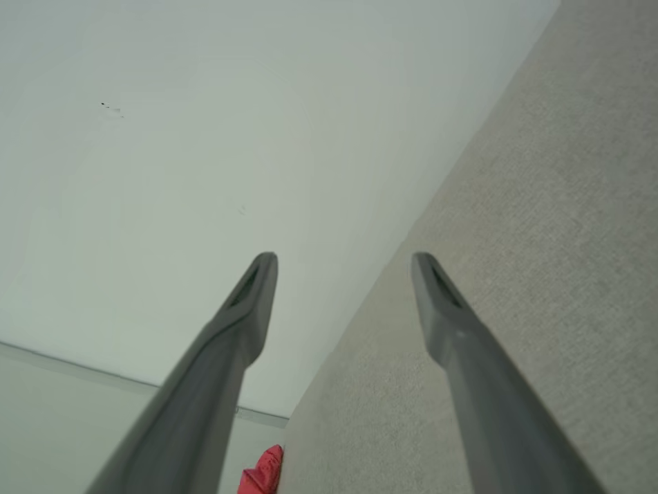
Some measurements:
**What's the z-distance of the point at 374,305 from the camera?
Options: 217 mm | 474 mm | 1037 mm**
474 mm

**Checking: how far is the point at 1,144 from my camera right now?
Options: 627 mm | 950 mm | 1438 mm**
627 mm

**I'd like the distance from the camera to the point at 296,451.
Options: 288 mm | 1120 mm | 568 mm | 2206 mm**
568 mm

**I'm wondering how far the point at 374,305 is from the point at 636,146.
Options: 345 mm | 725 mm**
345 mm

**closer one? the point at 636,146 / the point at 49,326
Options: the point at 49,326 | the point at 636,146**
the point at 636,146

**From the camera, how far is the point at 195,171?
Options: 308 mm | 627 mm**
627 mm

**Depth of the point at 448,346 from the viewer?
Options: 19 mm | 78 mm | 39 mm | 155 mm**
78 mm

